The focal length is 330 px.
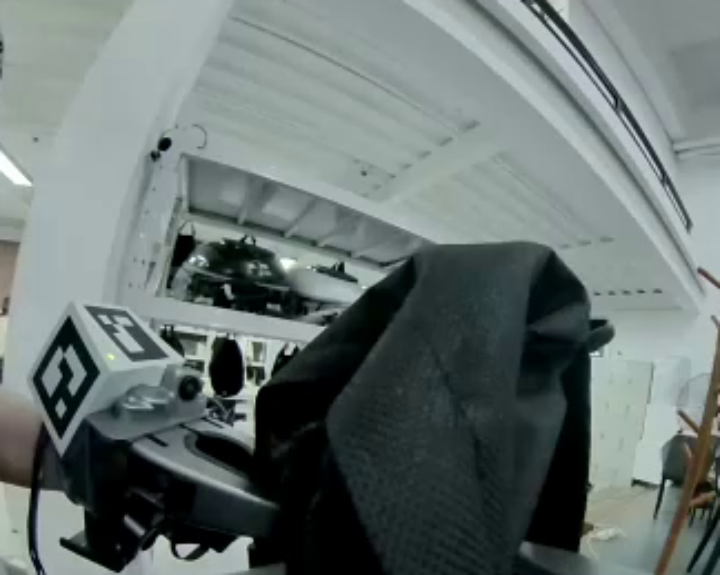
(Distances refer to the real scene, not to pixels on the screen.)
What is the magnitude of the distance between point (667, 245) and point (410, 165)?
2.426 meters

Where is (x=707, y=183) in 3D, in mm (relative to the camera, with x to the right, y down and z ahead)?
(4669, -1869, 3233)

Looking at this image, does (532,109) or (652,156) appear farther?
(652,156)

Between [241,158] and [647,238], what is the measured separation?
2.852 m

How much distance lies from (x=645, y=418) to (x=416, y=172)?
406.7 cm

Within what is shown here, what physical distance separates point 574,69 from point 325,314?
1.863 meters

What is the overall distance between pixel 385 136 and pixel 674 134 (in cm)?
435.1

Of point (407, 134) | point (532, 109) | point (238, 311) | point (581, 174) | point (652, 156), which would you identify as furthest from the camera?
point (652, 156)

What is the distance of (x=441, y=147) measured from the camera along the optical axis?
2.343 meters

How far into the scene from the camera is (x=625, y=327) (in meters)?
3.904

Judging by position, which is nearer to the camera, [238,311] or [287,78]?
[238,311]

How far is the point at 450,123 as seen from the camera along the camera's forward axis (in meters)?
2.114

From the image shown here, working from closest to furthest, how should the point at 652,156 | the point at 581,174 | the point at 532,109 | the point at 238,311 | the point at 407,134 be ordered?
the point at 238,311
the point at 532,109
the point at 581,174
the point at 407,134
the point at 652,156

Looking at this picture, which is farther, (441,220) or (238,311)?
(441,220)

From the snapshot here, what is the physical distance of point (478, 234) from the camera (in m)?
3.485

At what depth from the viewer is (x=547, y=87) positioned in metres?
1.590

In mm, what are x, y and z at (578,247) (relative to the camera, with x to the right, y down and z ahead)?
(2275, -535, 3150)

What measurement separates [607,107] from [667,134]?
11.190 feet

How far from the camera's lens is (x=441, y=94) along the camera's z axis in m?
1.877

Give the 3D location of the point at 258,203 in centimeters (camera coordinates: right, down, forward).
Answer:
(-36.2, -30.3, 126.1)

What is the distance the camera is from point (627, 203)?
1921 millimetres

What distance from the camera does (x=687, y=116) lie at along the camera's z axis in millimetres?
3337

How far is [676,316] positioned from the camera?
327.6 cm
